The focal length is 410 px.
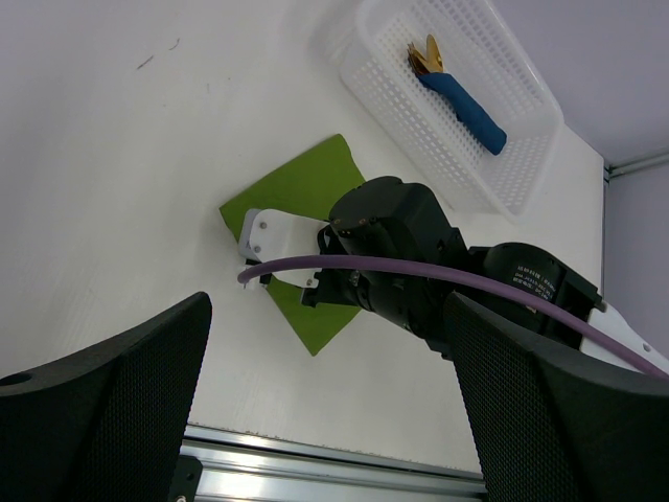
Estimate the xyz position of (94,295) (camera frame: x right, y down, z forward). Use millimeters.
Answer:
(-213, 37, 361)

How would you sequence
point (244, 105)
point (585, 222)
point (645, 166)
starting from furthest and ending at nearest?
point (645, 166), point (585, 222), point (244, 105)

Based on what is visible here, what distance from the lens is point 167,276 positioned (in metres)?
0.396

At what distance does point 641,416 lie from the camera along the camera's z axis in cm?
5.8

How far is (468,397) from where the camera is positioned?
130 millimetres

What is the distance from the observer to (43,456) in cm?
6.5

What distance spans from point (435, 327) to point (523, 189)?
1.354ft

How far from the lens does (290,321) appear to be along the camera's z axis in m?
0.455

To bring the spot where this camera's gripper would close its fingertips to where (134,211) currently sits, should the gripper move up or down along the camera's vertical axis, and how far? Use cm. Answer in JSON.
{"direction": "up", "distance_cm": 5.8}

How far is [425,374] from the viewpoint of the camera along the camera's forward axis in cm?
54.8

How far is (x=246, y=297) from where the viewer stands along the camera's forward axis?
434 mm

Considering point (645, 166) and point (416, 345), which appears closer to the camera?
point (416, 345)

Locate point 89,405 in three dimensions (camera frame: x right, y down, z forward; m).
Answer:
(-0.047, 0.029, 0.077)

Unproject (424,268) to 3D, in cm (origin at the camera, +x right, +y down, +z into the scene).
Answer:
(5.1, 0.9, 23.5)

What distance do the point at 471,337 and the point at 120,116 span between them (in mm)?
399

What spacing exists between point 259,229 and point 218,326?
0.449 ft

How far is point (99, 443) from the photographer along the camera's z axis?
0.264 ft

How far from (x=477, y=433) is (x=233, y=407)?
0.337 meters

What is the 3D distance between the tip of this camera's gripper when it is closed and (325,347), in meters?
0.338

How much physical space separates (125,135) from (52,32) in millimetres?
108

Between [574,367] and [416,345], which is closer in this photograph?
[574,367]

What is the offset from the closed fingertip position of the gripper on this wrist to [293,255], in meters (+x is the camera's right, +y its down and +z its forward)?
(-0.031, -0.016, 0.187)

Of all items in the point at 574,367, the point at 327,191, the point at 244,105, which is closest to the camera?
the point at 574,367

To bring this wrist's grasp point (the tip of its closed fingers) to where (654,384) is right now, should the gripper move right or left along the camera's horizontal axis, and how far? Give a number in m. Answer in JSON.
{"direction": "right", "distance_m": 0.059}

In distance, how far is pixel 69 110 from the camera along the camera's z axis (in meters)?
0.371

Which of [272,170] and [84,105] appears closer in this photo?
[84,105]

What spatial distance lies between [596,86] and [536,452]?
2.984 ft
